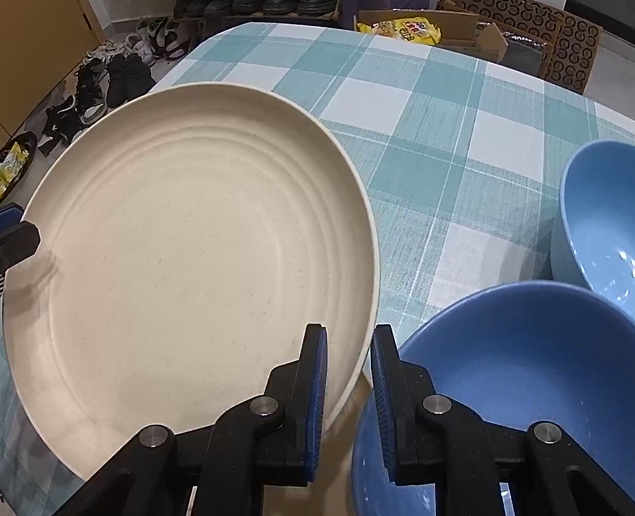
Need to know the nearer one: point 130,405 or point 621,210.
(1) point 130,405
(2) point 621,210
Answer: (1) point 130,405
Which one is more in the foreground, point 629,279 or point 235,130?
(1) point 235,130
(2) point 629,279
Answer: (1) point 235,130
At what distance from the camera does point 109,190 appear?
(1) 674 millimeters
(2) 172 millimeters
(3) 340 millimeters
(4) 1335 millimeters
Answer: (2) 172 millimeters
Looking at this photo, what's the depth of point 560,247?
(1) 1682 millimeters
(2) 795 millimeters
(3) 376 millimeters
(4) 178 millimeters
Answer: (4) 178 millimeters
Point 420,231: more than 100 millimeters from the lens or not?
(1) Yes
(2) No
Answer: (1) Yes
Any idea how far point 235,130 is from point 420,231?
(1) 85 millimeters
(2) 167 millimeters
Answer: (2) 167 millimeters
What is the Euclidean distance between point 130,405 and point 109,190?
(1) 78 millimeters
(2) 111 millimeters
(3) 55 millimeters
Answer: (2) 111 millimeters
